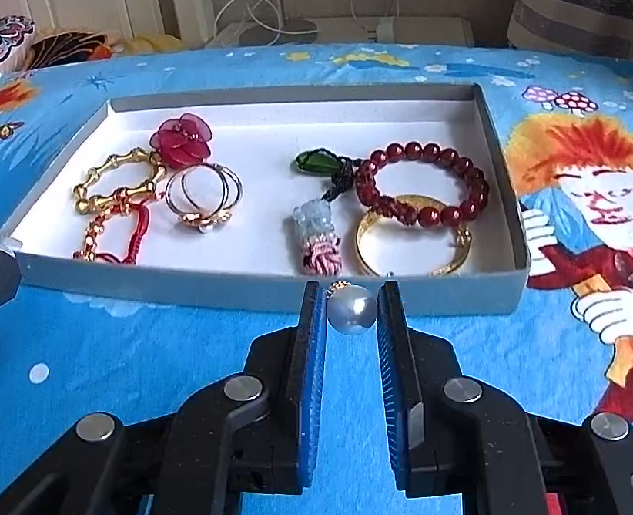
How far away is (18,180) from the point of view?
1.109 feet

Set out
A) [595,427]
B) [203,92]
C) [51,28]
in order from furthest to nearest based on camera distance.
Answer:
[51,28]
[203,92]
[595,427]

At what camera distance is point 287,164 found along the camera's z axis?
1.000 ft

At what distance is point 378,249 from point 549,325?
0.10 metres

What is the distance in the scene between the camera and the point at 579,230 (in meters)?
0.24

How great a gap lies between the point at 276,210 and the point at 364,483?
0.16 meters

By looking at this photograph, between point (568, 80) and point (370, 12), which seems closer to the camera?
point (568, 80)

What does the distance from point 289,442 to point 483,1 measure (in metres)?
0.94

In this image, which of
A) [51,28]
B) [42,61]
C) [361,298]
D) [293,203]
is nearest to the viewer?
[361,298]

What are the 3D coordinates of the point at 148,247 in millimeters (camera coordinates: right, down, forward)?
(-98, -4, 267)

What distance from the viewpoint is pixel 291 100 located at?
0.33m

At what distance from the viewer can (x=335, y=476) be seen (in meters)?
0.17

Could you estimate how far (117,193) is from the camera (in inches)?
10.95

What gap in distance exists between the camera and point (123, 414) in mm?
200

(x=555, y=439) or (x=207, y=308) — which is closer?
(x=555, y=439)

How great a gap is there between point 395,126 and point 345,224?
103mm

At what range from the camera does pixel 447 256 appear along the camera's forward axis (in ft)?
0.78

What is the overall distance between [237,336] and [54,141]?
281 millimetres

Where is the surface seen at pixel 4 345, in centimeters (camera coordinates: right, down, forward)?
(-17.9, 5.7, 22.9)

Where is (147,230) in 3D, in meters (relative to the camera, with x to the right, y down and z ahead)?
(-0.102, -0.014, 0.275)

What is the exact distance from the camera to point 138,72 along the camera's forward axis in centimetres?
42.8

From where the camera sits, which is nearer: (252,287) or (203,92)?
(252,287)

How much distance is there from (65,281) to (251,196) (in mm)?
123
